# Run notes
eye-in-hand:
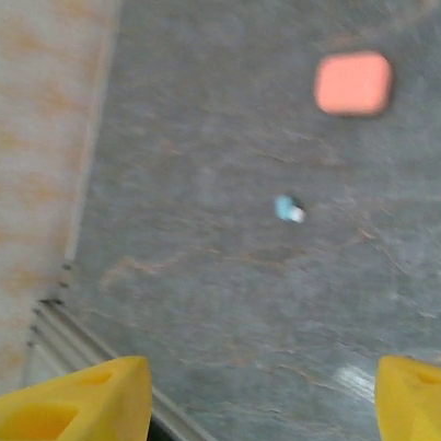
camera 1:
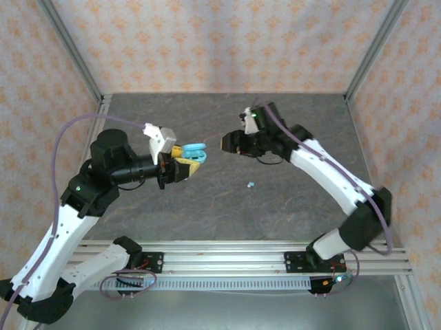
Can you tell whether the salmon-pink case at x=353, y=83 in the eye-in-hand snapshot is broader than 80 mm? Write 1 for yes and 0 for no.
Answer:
0
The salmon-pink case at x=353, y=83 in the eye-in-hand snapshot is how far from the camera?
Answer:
It's about 324 mm away.
